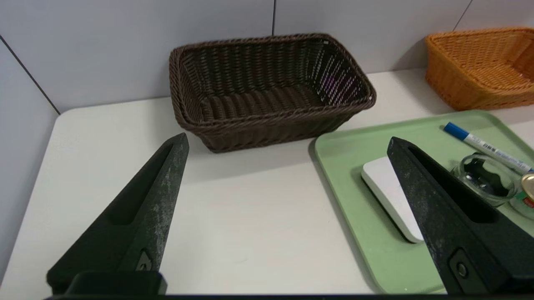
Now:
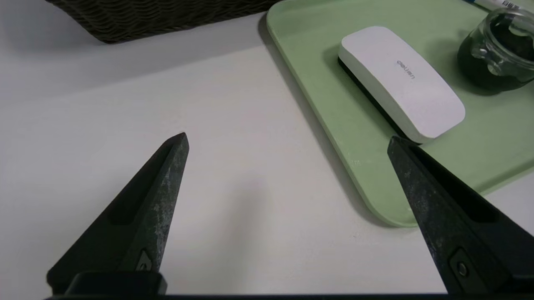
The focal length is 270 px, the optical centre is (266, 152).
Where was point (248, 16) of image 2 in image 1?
[303, 140]
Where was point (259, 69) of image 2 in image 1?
[308, 178]
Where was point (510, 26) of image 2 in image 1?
[484, 165]
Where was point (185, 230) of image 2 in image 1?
[256, 280]
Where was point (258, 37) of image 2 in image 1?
[308, 156]
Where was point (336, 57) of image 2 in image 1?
[360, 175]
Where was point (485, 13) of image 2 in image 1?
[472, 151]
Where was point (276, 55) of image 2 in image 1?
[320, 169]
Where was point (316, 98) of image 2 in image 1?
[344, 202]
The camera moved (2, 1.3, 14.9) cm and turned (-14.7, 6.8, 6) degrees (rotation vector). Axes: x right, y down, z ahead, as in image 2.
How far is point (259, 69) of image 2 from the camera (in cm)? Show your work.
Same point in image 1: (308, 178)
Lens distortion: small
Corrected for the turn = (308, 178) rotated by (14.7, -6.8, -6) degrees = (275, 106)
Parallax in y = 106 - 69 = 37 px
Pixels from centre = 106 - 152 = -46 px
Depth = (focal length * move down - pixels from centre * move ahead) / parallax = (270 * 1.3 - (-46) * 14.9) / 37 = (351 - (-685.4)) / 37 = 1036.4 / 37 = 28.0 cm
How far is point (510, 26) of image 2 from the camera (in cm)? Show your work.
Same point in image 1: (484, 165)
Lens distortion: small
Corrected for the turn = (484, 165) rotated by (14.7, -6.8, -6) degrees = (438, 76)
Parallax in x = 438 - 510 = -72 px
Pixels from centre = 438 - 266 = 172 px
Depth = (focal length * move right - pixels from centre * move ahead) / parallax = (270 * 2 - 172 * 14.9) / (-72) = (540 - 2562.8) / (-72) = -2022.8 / (-72) = 28.1 cm
